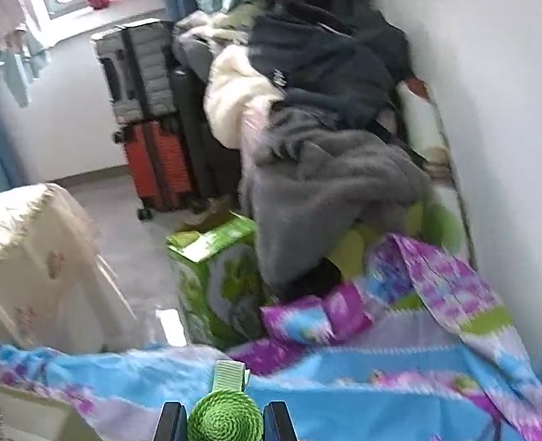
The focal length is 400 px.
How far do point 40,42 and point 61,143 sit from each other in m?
0.805

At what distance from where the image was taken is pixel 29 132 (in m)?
2.118

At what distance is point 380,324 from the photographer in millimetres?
580

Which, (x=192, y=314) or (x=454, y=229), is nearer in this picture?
(x=454, y=229)

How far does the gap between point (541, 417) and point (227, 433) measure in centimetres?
38.3

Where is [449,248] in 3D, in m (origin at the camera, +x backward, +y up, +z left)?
(-0.731, -0.039, -0.351)

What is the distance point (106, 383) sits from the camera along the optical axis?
434 mm

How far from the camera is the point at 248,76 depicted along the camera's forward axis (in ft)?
3.633

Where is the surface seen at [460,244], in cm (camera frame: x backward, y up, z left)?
(-73.2, -3.0, -37.6)

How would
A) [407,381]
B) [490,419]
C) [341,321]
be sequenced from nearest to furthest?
[490,419], [407,381], [341,321]

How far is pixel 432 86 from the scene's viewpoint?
87.9 cm

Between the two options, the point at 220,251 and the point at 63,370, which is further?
the point at 220,251

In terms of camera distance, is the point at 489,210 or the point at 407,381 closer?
the point at 407,381

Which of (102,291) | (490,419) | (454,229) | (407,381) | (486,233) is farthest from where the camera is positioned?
(102,291)

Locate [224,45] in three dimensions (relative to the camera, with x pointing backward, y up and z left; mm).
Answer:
(-1315, 624, 141)

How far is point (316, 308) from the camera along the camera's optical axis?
667 millimetres

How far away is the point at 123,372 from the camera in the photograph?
44.4cm

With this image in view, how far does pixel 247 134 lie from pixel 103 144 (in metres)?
1.486

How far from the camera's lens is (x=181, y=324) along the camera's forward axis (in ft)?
3.740

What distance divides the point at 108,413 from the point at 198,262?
415 millimetres

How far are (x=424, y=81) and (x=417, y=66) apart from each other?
6.7cm

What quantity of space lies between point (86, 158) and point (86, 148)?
67mm

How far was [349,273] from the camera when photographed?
679 mm
